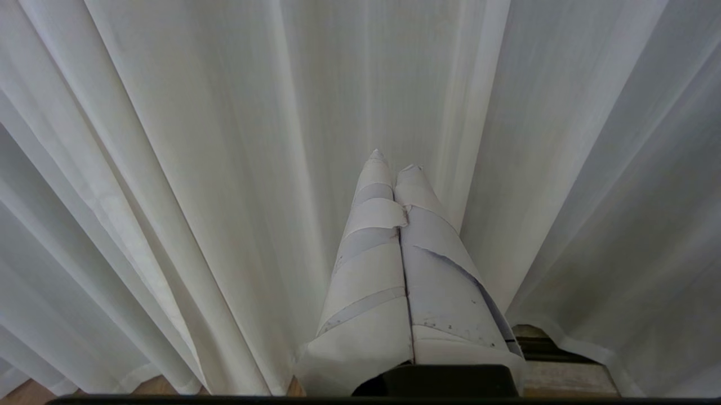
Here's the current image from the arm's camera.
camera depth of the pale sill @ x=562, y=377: 952 mm
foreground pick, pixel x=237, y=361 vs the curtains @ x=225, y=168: The curtains @ x=225, y=168
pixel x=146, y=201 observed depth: 511 mm
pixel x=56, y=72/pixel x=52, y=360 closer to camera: Pixel x=56, y=72
